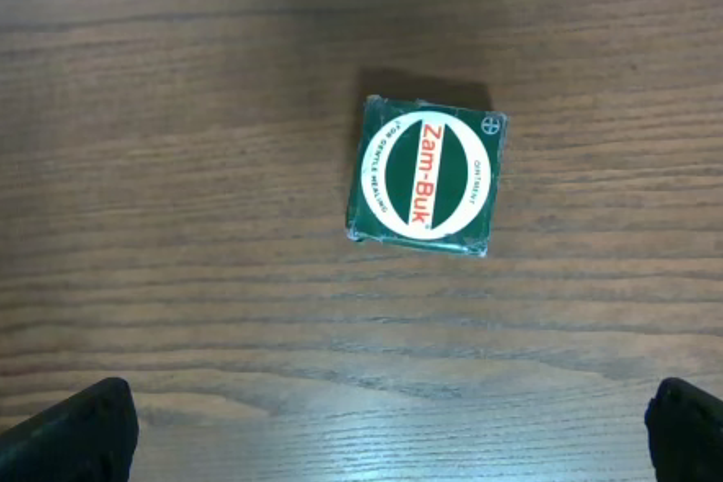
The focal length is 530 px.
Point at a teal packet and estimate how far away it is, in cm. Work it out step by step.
Location: (424, 188)
Edge pixels: (416, 247), (435, 105)
Apparent size = √((435 - 416)² + (247 - 105)²) = 143 px
Actual size ≈ 6.2 cm
Distance from the camera = focal length · actual size / apparent size = 530 · 6.2 / 143 = 23.0 cm
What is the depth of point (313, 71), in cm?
26.0
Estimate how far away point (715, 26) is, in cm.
25.1
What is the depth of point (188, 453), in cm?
25.9
